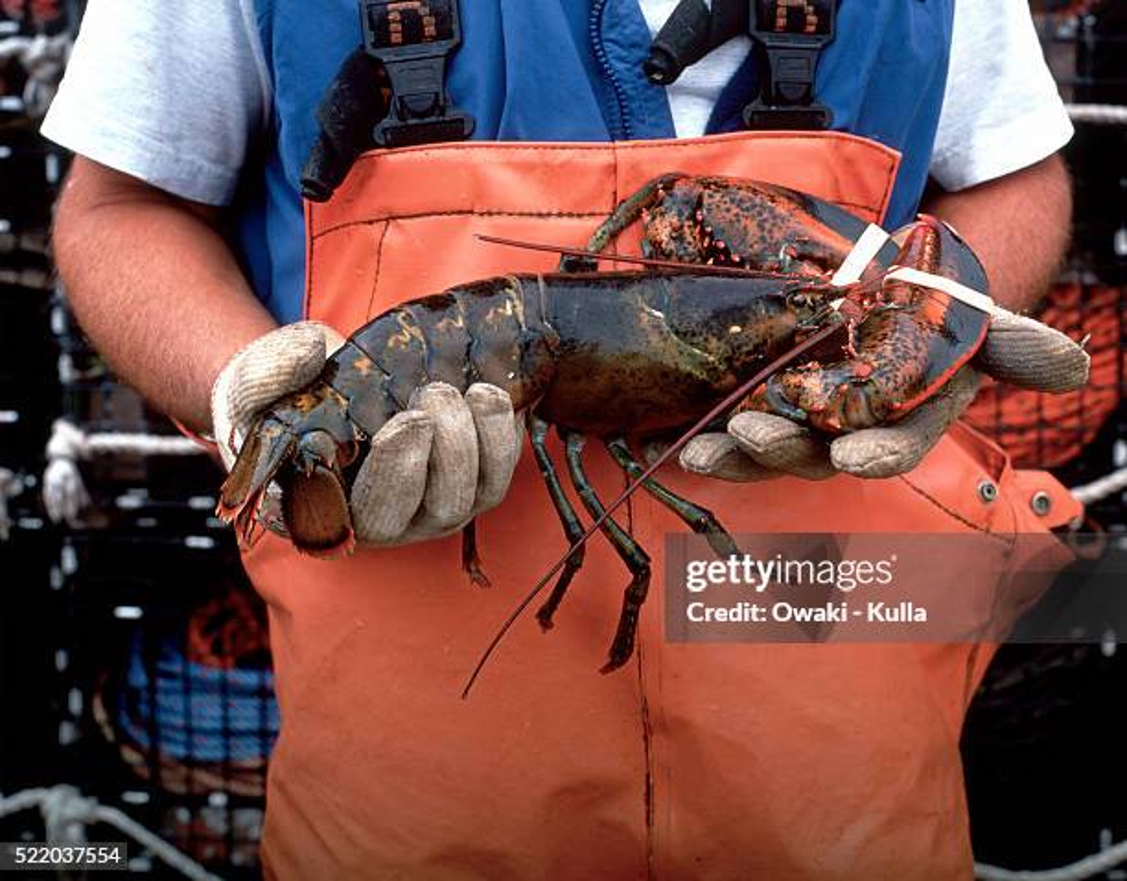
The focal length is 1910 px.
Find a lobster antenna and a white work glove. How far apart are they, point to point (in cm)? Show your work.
Lobster antenna: pixel (643, 478), depth ≈ 103.6 cm
White work glove: pixel (903, 437), depth ≈ 98.1 cm
Difference across the image ≈ 13.3 cm
Depth difference = 103.6 - 98.1 = 5.5 cm
Straight-line distance = √(difference across the image² + depth difference²) = √(13.3² + 5.5²) = 14.4 cm
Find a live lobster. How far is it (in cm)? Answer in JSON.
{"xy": [628, 358], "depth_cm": 105.3}
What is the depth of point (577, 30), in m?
1.101
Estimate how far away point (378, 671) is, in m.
1.086
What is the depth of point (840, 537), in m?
1.100
